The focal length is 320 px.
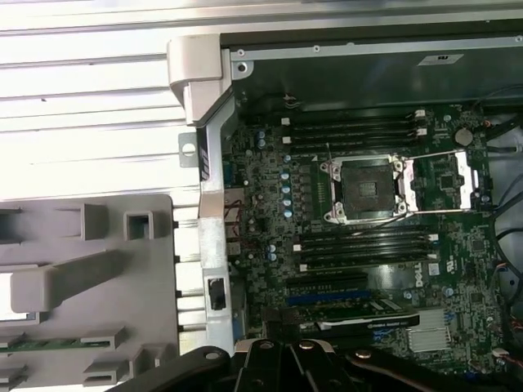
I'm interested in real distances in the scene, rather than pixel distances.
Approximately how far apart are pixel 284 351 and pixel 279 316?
3.2 cm

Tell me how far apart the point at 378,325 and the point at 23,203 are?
0.398m

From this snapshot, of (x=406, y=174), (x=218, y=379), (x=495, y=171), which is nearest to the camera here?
(x=218, y=379)

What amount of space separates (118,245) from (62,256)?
0.064 m

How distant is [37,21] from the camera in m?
0.378

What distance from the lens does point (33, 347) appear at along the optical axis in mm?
338

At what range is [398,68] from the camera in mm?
268

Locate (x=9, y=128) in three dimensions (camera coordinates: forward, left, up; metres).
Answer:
(0.373, 0.294, 0.083)

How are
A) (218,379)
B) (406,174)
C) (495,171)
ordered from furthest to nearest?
1. (495,171)
2. (406,174)
3. (218,379)

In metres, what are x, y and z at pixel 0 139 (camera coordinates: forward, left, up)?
(0.372, 0.304, 0.071)

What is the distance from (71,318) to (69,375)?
6.3 cm

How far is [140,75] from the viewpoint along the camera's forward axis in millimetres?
379

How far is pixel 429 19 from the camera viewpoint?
1.273 ft

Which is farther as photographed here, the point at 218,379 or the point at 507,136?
the point at 507,136

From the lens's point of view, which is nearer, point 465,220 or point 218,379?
point 218,379

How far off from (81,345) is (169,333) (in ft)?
0.296

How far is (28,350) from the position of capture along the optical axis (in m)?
0.336

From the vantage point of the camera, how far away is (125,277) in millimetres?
364

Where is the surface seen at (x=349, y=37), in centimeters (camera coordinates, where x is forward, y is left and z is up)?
(21.4, -5.9, 10.8)

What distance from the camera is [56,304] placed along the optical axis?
234 millimetres

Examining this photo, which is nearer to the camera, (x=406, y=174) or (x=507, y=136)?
(x=406, y=174)

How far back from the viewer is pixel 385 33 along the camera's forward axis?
8.43 inches

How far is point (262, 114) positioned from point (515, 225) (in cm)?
32.6
